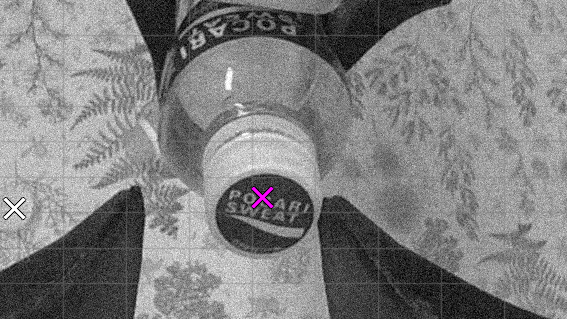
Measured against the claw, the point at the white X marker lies left.
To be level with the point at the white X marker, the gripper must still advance 0.15 m.
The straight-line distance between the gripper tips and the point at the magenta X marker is 0.01 m.
